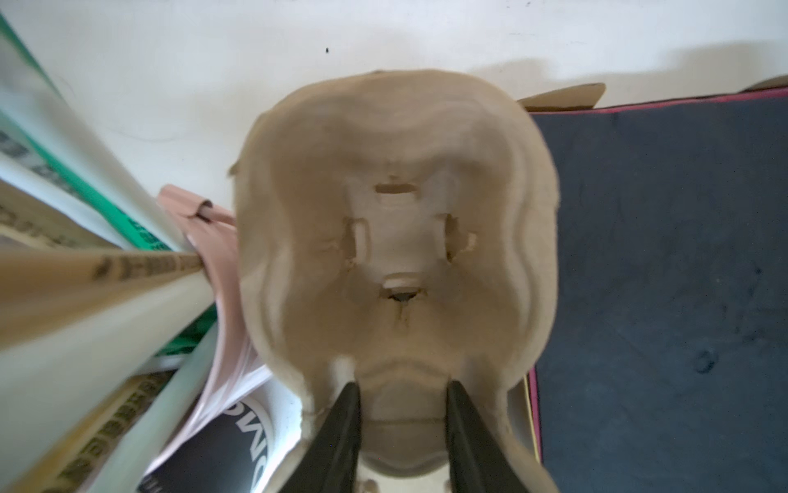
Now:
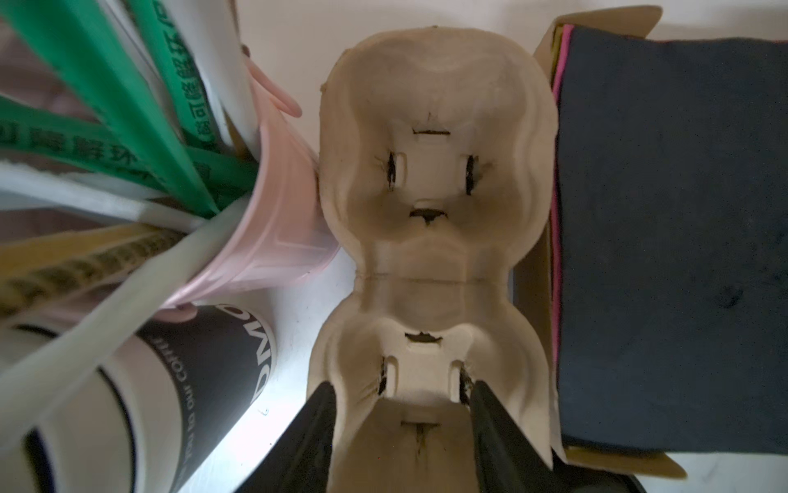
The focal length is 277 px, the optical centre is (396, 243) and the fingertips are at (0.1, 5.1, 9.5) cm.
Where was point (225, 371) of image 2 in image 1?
[217, 484]
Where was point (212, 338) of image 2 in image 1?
[203, 452]
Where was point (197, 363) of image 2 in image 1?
[186, 488]
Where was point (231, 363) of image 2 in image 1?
[223, 472]
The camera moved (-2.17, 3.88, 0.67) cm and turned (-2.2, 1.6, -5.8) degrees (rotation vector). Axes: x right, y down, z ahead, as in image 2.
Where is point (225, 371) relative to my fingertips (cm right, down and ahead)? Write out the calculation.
Same point in image 1: (217, 484)
Lens distortion: small, but non-square pixels can throw off triangulation
Depth by eye ≈ 12.6 cm
Right of the camera ≈ -7.9 cm
Down from the camera ≈ 5.5 cm
From the fingertips = (right, down, depth) - fingertips = (-7.9, 5.5, 12.6) - (0.1, 5.1, 9.5) = (-8.0, 0.4, 3.1) cm
If I closed now, would that point be between the fingertips? no
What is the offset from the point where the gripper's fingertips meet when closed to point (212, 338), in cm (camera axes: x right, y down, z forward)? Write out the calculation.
Same point in image 1: (203, 452)
Lens distortion: small, but non-square pixels can throw off triangulation
Depth by eye ≈ 12.9 cm
Right of the camera ≈ -8.6 cm
Down from the camera ≈ 4.1 cm
From the fingertips = (right, down, depth) - fingertips = (-8.6, 4.1, 12.9) - (0.1, 5.1, 9.5) = (-8.7, -1.0, 3.4) cm
If I closed now, would that point be between the fingertips? no
